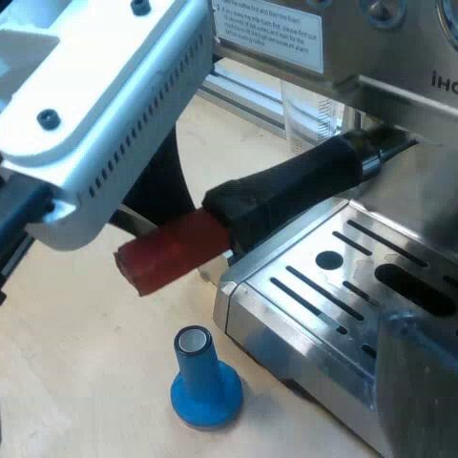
### What width must the gripper clear to close on the blue tamper near <204, 386>?
4.5 centimetres

### Of the two, the blue tamper near <204, 386> and the bench near <79, 353>, which is closest to the camera?
The blue tamper

